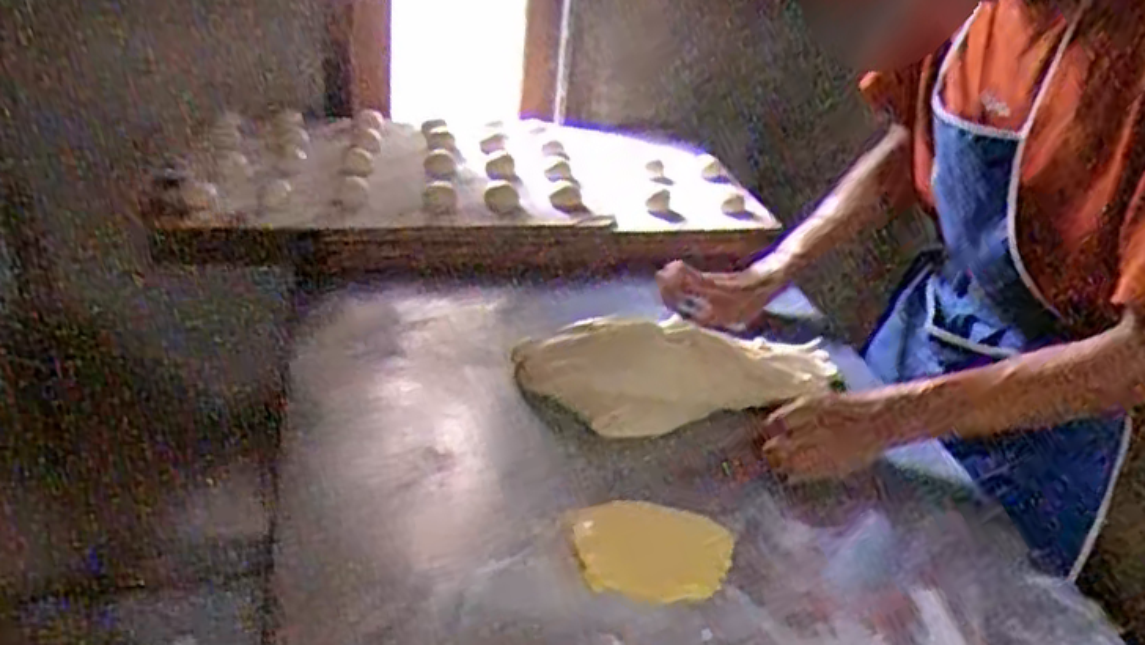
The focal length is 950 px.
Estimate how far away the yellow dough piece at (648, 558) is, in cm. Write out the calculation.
Opposite edges: (562, 525), (732, 563)
True size: about 14.2 cm
Size in the image = sqrt((732 - 562)^2 + (563 - 525)^2) = 174 px
Distance = focal length * true size / size in the image = 950 * 14.2 / 174 = 77.5 cm
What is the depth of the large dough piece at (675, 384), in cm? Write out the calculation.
Opposite edges: (514, 376), (839, 378)
True size: about 35.0 cm
Size in the image = sqrt((839 - 514)^2 + (378 - 376)^2) = 325 px
Distance = focal length * true size / size in the image = 950 * 35.0 / 325 = 102.3 cm
